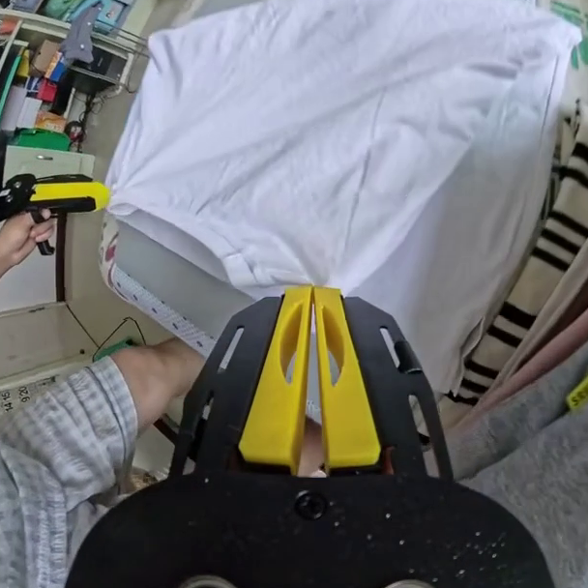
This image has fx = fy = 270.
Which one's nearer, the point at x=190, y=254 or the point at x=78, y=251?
Going with the point at x=190, y=254.
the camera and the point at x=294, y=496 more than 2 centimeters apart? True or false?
True.
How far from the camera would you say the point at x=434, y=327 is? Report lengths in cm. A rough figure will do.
About 21 centimeters.
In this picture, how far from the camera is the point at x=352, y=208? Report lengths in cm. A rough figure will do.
That's 23 centimeters.
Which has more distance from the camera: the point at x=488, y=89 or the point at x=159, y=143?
My answer is the point at x=159, y=143.
